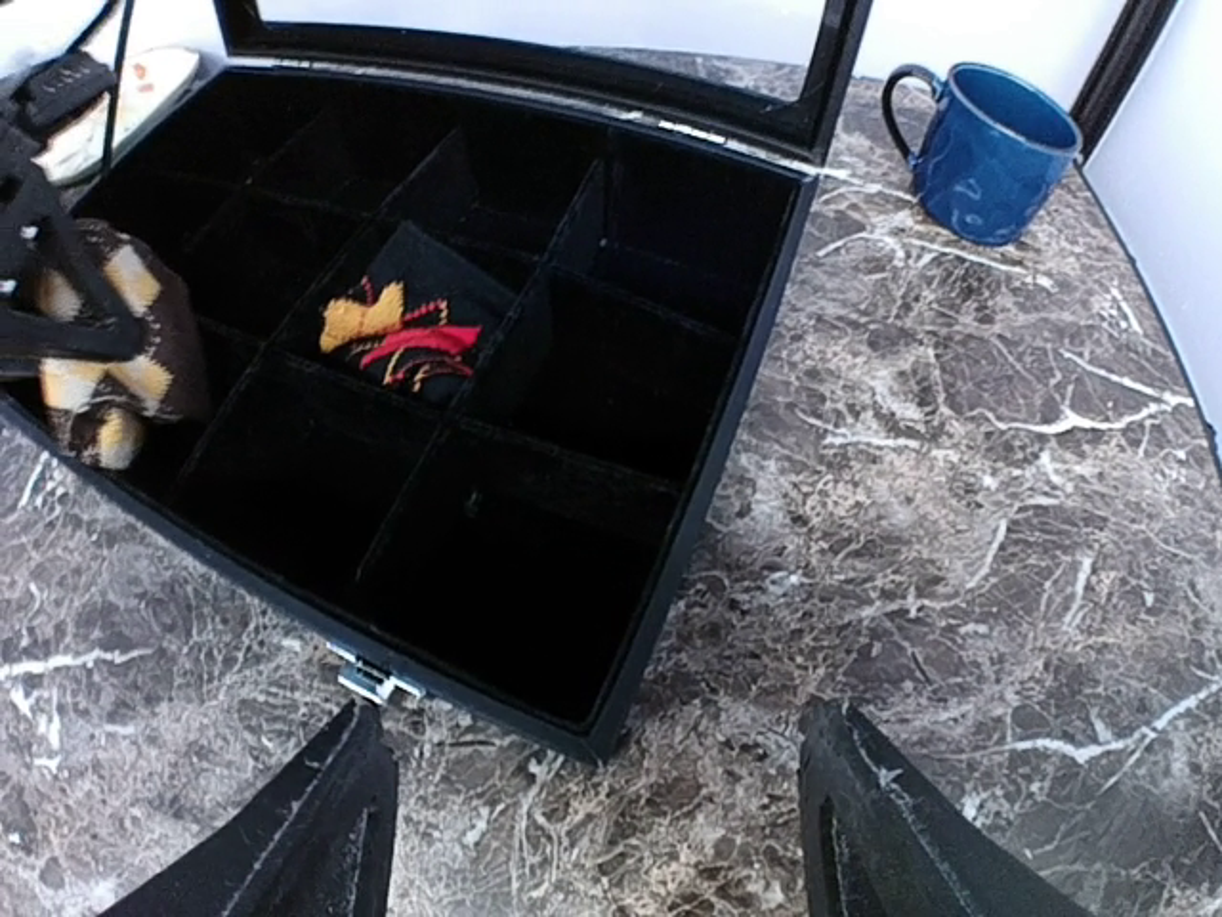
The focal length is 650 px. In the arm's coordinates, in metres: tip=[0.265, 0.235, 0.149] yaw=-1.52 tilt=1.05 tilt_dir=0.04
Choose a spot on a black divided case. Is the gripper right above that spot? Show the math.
Black divided case: pixel (485, 543)
Where the gripper would land: (590, 823)
Gap right in the image ≈ -0.041 m
Gap up in the image ≈ 0.102 m
Image right, in the arm's axes = (cos(yaw), sin(yaw)) = (cos(-1.52), sin(-1.52)) = (0.051, -0.999)
Image up, in the arm's axes = (-sin(yaw), cos(yaw)) = (0.999, 0.051)
Move = gap right × image right + gap up × image up = -0.041 × (0.051, -0.999) + 0.102 × (0.999, 0.051) = (0.100, 0.046) m
New position = tip + move = (0.265, 0.235) + (0.100, 0.046) = (0.365, 0.281) m
Distance to move = √(0.100² + 0.046²) = 0.110 m
Lined up (within 0.02 m)? 0.110 ≥ 0.02, so no
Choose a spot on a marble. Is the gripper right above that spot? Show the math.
Marble: pixel (961, 533)
Where the gripper would land: (590, 823)
Gap right in the image ≈ 0.163 m
Gap up in the image ≈ 0.107 m
Image right, in the arm's axes = (cos(yaw), sin(yaw)) = (cos(-1.52), sin(-1.52)) = (0.051, -0.999)
Image up, in the arm's axes = (-sin(yaw), cos(yaw)) = (0.999, 0.051)
Move = gap right × image right + gap up × image up = 0.163 × (0.051, -0.999) + 0.107 × (0.999, 0.051) = (0.115, -0.157) m
New position = tip + move = (0.265, 0.235) + (0.115, -0.157) = (0.380, 0.078) m
Distance to move = √(0.115² + (-0.157)²) = 0.195 m
Lined up (within 0.02 m)? 0.195 ≥ 0.02, so no
